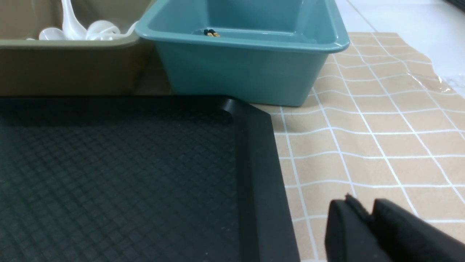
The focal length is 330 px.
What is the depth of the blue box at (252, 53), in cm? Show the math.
Physical size: about 18.8 cm
Endpoints: (158, 53), (330, 53)
Size in pixels = 330 - 158 = 172 px
Depth = focal length * physical size / size in pixels = 330 * 18.8 / 172 = 36.1 cm
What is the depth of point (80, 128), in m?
0.38
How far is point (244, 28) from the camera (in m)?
0.60
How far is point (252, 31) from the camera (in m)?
0.60
